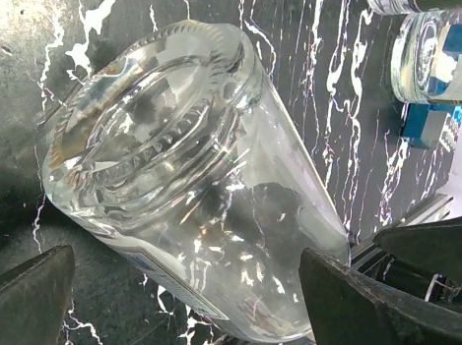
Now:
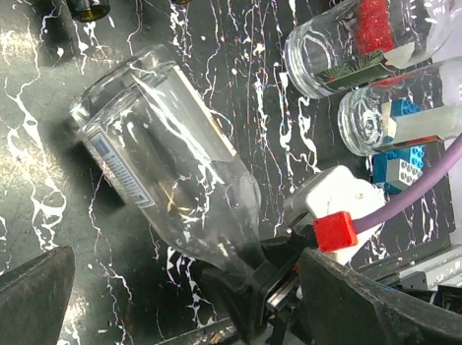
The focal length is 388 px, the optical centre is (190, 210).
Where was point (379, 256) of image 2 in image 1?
[384, 222]
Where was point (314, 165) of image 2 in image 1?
[355, 116]
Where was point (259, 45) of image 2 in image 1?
out of view
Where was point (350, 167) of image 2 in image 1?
[385, 116]
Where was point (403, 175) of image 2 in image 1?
[444, 134]
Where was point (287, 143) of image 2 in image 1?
[333, 85]
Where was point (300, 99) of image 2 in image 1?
[363, 13]
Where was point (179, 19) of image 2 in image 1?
out of view
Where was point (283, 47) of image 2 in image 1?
out of view
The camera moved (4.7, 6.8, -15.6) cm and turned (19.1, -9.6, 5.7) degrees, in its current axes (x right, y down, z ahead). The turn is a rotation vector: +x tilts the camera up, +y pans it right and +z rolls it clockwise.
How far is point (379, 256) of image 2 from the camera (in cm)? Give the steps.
Match in image 1: (384, 222)
Lens distortion: small
Without the rotation = (384, 222) rotated by (-19.1, 9.6, -5.7) degrees = (498, 340)
Parallax in x = 498 - 379 = 119 px
Pixels from centre = 498 - 190 = 308 px
Depth = (focal length × move right - pixels from centre × move ahead) / parallax = (388 × 4.7 - 308 × (-15.6)) / 119 = (1823.6 - (-4804.8)) / 119 = 6628.4 / 119 = 55.7 cm
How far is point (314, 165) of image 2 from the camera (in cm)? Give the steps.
Match in image 1: (355, 116)
Lens distortion: small
Without the rotation = (355, 116) rotated by (-19.1, 9.6, -5.7) degrees = (427, 225)
Parallax in x = 427 - 314 = 113 px
Pixels from centre = 427 - 190 = 237 px
Depth = (focal length × move right - pixels from centre × move ahead) / parallax = (388 × 4.7 - 237 × (-15.6)) / 113 = (1823.6 - (-3697.2)) / 113 = 5520.8 / 113 = 48.9 cm
